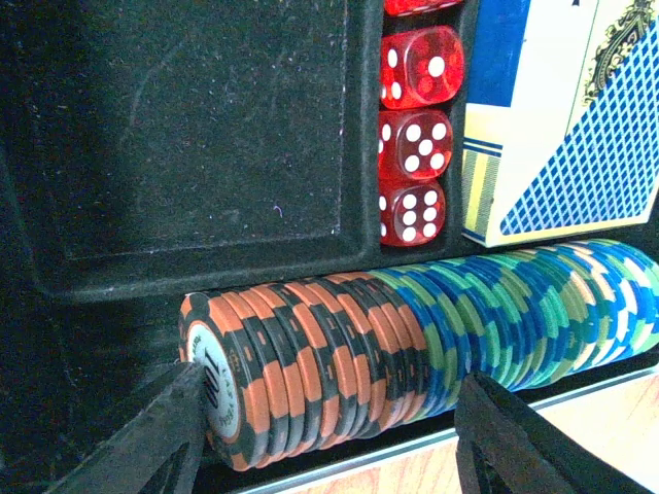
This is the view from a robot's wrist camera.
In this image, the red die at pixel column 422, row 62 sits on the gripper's right.
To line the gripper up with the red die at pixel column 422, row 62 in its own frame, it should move 0.02 m to the right and 0.07 m up.
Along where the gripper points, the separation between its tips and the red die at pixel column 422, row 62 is 0.03 m.
